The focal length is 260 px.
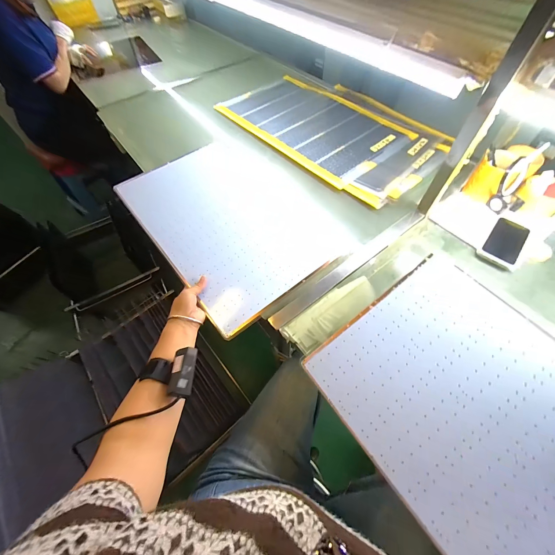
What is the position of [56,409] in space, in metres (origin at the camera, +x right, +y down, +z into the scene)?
(-0.749, 0.448, 0.879)

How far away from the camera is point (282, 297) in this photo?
54.4 cm

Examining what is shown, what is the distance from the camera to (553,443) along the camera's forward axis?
1.206 ft

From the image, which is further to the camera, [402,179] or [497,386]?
[402,179]

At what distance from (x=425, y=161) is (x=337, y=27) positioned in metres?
0.411

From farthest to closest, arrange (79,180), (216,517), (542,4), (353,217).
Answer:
1. (79,180)
2. (353,217)
3. (542,4)
4. (216,517)

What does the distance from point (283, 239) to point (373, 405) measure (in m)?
0.387

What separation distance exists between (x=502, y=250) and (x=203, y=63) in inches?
79.74

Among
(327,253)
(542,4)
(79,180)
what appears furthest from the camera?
(79,180)

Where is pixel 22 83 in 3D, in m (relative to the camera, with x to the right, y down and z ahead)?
(-1.091, -0.829, 1.112)

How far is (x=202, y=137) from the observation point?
87.7 cm

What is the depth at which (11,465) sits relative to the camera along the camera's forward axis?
76.5 cm

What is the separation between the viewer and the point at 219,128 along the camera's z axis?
2.934ft

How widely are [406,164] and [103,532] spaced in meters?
0.918

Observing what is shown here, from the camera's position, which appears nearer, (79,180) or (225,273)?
(225,273)

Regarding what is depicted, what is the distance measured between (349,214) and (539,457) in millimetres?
545

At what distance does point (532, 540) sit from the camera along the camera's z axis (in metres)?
0.338

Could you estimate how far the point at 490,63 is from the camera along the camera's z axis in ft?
1.373

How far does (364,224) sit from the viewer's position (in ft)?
2.138

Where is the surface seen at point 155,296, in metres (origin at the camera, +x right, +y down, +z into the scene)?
(-0.498, 0.078, 1.057)

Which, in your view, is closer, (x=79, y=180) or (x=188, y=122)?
(x=188, y=122)

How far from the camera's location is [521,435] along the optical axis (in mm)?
379

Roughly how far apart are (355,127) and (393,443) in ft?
2.881
